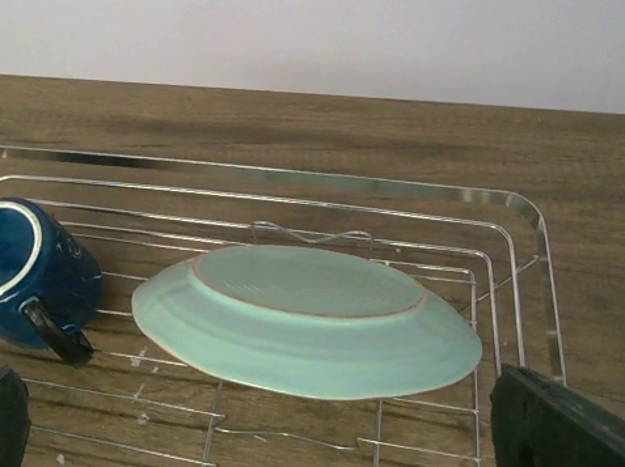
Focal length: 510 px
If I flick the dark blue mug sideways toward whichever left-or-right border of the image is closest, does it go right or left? left
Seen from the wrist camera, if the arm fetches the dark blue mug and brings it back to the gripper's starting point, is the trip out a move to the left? yes
